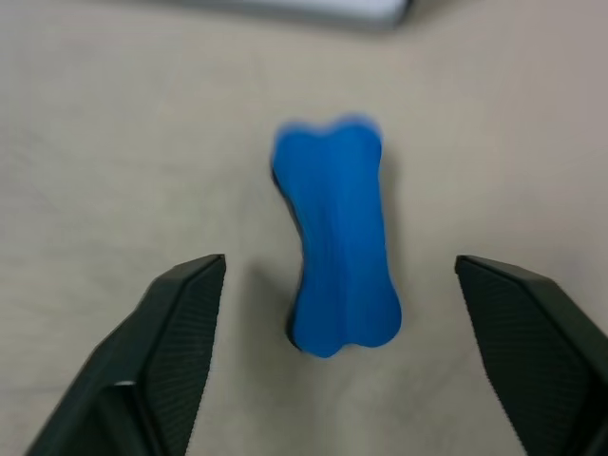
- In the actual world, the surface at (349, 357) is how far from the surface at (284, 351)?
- Roughly 1.9 centimeters.
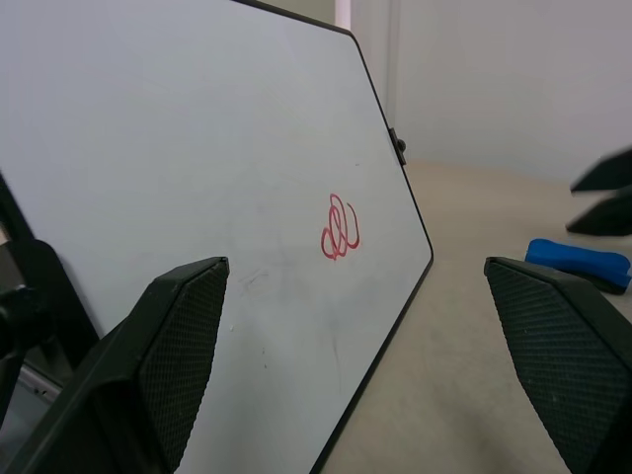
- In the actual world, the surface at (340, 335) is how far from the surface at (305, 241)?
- Roughly 5.0 centimeters.
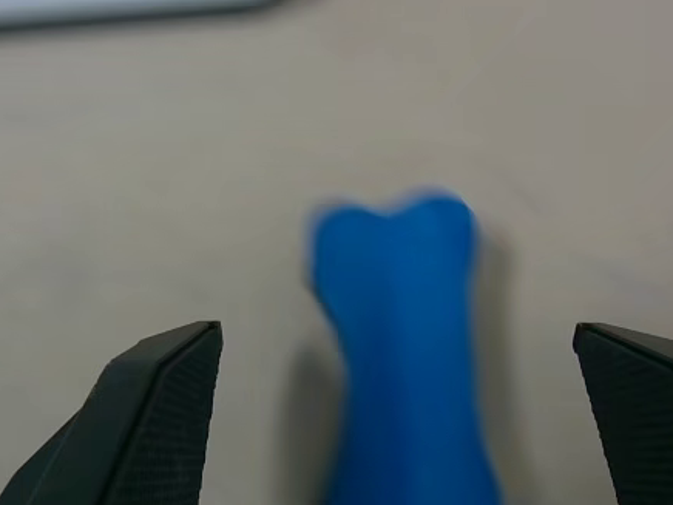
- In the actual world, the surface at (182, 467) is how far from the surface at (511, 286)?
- Roughly 8.3 centimeters.
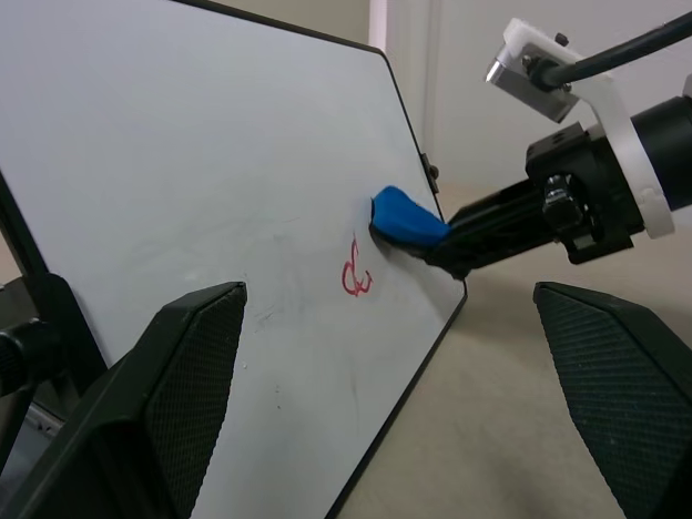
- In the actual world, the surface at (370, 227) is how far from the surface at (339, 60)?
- Roughly 10.7 centimeters.
